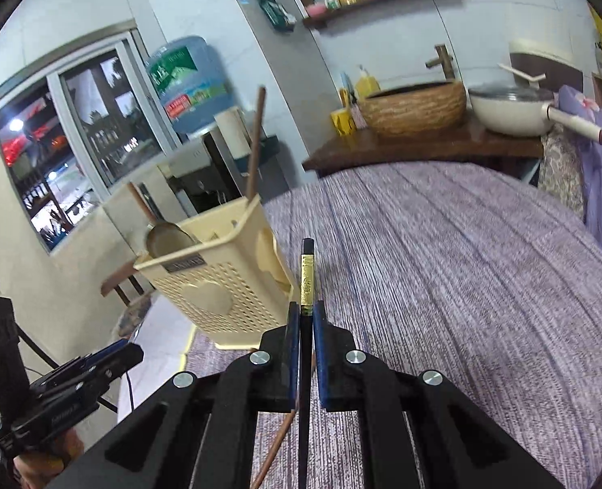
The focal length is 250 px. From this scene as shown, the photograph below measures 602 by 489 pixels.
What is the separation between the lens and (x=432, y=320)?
0.215m

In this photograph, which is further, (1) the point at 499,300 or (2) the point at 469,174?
(2) the point at 469,174

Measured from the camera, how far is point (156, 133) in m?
0.895

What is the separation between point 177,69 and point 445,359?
3.336 feet

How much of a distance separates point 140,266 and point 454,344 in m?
0.312

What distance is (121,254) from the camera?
80.1 cm

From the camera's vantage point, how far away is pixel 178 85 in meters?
0.666

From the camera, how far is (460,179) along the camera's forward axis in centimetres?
38.2

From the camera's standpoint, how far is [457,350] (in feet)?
0.586

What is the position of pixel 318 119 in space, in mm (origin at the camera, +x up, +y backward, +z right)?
(508, -923, 69)

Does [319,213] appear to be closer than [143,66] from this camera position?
Yes

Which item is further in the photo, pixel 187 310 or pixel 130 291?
pixel 130 291

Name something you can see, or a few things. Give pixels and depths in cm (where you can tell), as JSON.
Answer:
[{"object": "ladle", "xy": [167, 239], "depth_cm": 24.4}, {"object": "wooden basin", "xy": [414, 105], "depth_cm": 54.8}, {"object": "gold band", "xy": [307, 275]}, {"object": "purple striped cloth", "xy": [446, 287], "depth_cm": 23.7}, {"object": "white pan", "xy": [511, 109]}]

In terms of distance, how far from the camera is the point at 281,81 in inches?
29.80

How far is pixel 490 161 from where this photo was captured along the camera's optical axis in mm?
497

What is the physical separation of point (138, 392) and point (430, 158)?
82.2 cm

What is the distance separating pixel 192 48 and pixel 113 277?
870mm

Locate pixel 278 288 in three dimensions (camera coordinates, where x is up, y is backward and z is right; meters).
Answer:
(-0.040, -0.225, -0.021)
